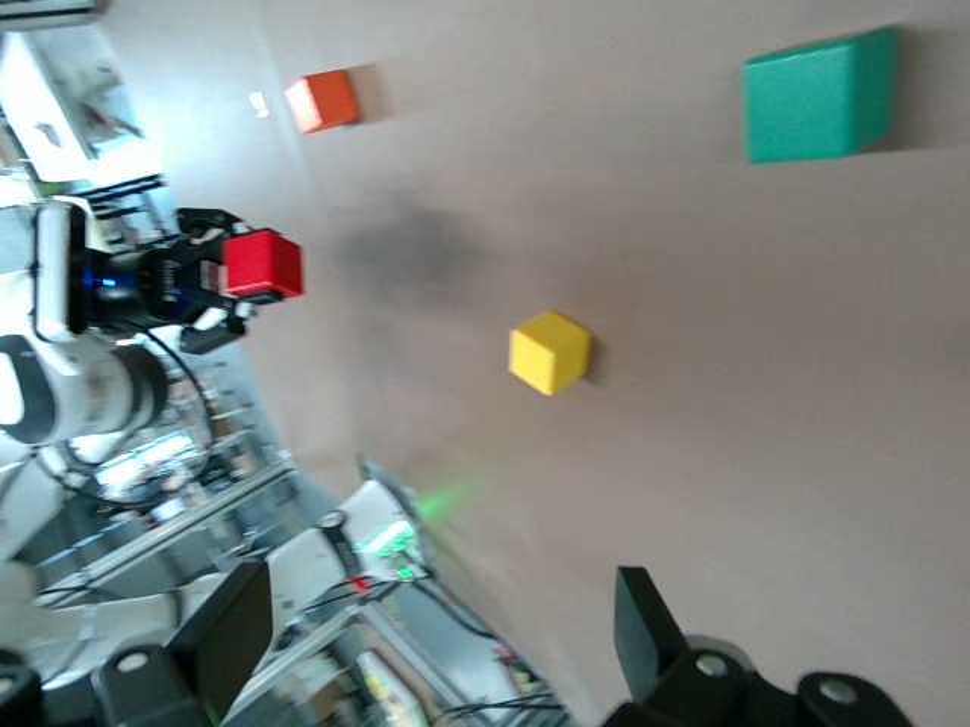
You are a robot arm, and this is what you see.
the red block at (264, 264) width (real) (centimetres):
6.2
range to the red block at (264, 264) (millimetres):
497
